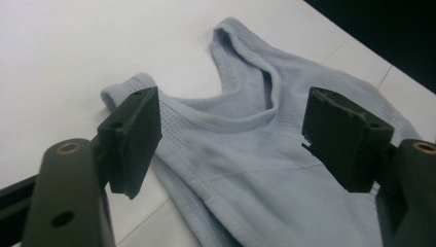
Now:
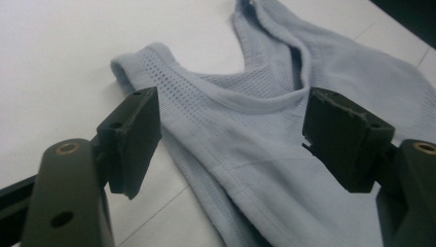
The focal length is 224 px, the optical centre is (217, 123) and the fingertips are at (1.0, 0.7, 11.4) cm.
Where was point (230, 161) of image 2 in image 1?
[206, 175]
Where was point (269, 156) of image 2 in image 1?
[241, 169]
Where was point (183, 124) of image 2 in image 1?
[165, 143]
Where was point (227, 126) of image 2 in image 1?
[203, 144]
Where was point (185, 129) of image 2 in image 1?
[166, 148]
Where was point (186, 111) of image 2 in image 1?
[167, 133]
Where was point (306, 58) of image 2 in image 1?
[276, 80]
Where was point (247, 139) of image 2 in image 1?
[221, 155]
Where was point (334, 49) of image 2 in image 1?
[301, 72]
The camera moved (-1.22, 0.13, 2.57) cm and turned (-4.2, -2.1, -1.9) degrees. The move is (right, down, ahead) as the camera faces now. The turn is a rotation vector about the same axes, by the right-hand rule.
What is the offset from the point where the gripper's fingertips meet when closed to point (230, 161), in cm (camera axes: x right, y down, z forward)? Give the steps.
Same point in image 1: (206, 175)
Lens distortion: small
With the camera's turn undone = (206, 175) rotated by (4.2, 2.1, 1.9) degrees = (213, 158)
Parallax in x = 213 - 230 = -17 px
Pixels from centre = 213 - 217 = -4 px
Depth = (focal length * move right - pixels from centre * move ahead) / parallax = (224 * (-1.22) - (-4) * 2.57) / (-17) = (-273.28 - (-10.28)) / (-17) = -263 / (-17) = 15.5 cm
Right of the camera = (x - centre x) * depth / focal length = (230 - 217) * 15.5 / 224 = 0.9 cm
Down from the camera = (y - centre y) * depth / focal length = (161 - 123) * 15.5 / 224 = 2.6 cm
Offset = (right, down, depth) - fingertips = (0.9, 2.6, 15.5) - (1.0, 0.7, 11.4) = (-0.1, 1.9, 4.1) cm
Would the fingertips close on that exact spot? no
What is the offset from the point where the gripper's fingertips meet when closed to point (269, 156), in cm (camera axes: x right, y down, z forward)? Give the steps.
Same point in image 1: (241, 169)
Lens distortion: small
With the camera's turn undone = (241, 169) rotated by (4.2, 2.1, 1.9) degrees = (248, 153)
Parallax in x = 248 - 269 = -21 px
Pixels from centre = 248 - 217 = 31 px
Depth = (focal length * move right - pixels from centre * move ahead) / parallax = (224 * (-1.22) - 31 * 2.57) / (-21) = (-273.28 - 79.67) / (-21) = -352.95 / (-21) = 16.8 cm
Right of the camera = (x - centre x) * depth / focal length = (269 - 217) * 16.8 / 224 = 3.9 cm
Down from the camera = (y - centre y) * depth / focal length = (156 - 123) * 16.8 / 224 = 2.5 cm
Offset = (right, down, depth) - fingertips = (3.9, 2.5, 16.8) - (1.0, 0.7, 11.4) = (2.9, 1.8, 5.4) cm
Would the fingertips close on that exact spot? no
